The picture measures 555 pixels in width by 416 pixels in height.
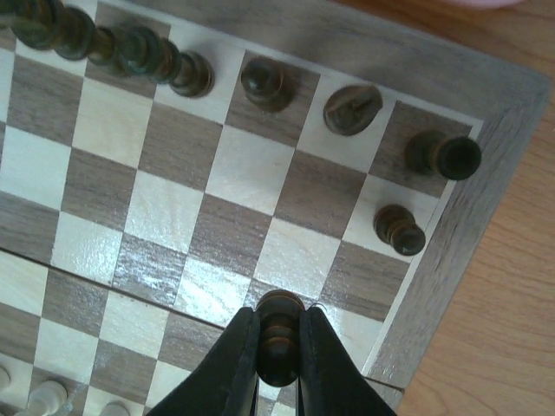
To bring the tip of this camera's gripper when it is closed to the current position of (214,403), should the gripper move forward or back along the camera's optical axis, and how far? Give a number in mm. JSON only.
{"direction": "back", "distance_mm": 45}

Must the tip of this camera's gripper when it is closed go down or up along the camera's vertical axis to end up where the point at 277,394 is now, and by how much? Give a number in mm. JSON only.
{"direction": "down", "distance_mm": 57}

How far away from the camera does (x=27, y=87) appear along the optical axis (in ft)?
0.46

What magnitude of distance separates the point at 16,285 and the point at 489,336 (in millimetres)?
237

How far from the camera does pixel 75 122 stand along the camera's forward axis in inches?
5.62

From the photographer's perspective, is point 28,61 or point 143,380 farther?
point 143,380

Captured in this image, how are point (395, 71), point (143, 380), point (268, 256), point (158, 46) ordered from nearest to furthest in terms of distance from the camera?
point (158, 46) < point (395, 71) < point (268, 256) < point (143, 380)

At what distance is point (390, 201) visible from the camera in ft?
0.45

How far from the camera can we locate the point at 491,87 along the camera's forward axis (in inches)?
4.94

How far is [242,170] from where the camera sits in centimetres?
14.1

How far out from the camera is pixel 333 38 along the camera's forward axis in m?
0.13

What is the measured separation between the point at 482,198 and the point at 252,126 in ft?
0.32

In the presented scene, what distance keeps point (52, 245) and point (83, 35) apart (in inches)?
3.92

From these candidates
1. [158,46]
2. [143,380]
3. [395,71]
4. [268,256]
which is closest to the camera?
[158,46]

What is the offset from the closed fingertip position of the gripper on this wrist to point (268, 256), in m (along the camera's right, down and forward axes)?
(-0.005, -0.013, 0.052)

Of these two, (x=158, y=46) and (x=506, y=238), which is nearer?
(x=158, y=46)

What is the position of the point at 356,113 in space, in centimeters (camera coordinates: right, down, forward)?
(2.3, -2.7, 9.7)

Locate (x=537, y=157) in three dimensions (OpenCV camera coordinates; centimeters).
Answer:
(11.7, -2.3, 15.2)

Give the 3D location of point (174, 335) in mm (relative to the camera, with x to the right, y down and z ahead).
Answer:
(-49, 61, 160)

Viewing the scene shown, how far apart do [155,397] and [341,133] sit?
0.16 meters

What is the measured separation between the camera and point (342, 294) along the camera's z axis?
0.486ft

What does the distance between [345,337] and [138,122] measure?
13.0 centimetres

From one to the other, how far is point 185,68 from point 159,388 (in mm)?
151

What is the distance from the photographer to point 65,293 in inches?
6.33

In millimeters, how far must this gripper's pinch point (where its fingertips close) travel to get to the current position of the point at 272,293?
10

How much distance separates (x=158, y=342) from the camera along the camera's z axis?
0.532 feet

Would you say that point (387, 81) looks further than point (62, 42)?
Yes
